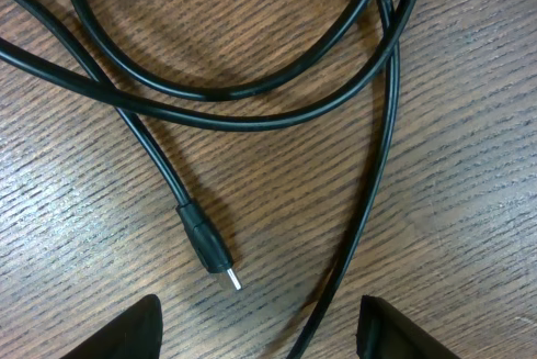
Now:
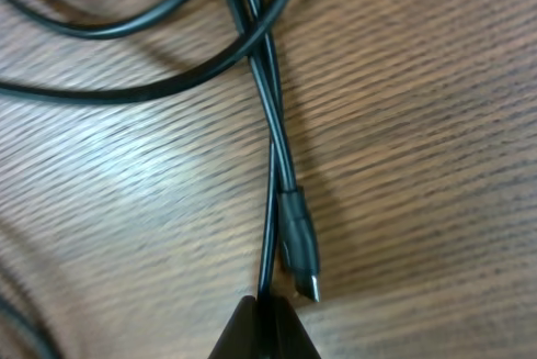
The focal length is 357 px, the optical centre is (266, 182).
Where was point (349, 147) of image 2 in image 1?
[164, 208]
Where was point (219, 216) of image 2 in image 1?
[69, 284]
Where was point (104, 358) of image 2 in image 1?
out of view
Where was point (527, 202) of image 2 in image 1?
[304, 227]
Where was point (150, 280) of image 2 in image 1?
[14, 357]
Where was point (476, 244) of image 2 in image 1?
[278, 265]
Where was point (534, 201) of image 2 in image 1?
[308, 225]
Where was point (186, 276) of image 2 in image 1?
[49, 344]
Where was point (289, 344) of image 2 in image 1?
on the gripper
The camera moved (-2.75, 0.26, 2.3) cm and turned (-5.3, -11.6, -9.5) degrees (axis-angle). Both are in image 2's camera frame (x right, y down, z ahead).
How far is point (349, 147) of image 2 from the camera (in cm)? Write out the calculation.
Match in image 1: (164, 208)
Lens distortion: small
With the camera's turn undone = (164, 208) rotated by (5.3, 11.6, 9.5) degrees = (239, 164)
Shift in x = 239 − 349 = -110 px
Pixels from centre = 239 − 266 = -27 px
Depth = (focal length × move right − pixels from centre × move ahead) / shift = (357 × (-2.75) − (-27) × 2.3) / (-110) = (-981.75 − (-62.1)) / (-110) = -919.65 / (-110) = 8.4 cm
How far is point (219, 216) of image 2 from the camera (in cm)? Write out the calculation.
Match in image 1: (69, 284)
Lens distortion: small
With the camera's turn undone = (69, 284) rotated by (5.3, 11.6, 9.5) degrees = (147, 217)
Shift in x = 147 − 219 = -72 px
Pixels from centre = 147 − 266 = -119 px
Depth = (focal length × move right − pixels from centre × move ahead) / shift = (357 × (-2.75) − (-119) × 2.3) / (-72) = (-981.75 − (-273.7)) / (-72) = -708.05 / (-72) = 9.8 cm
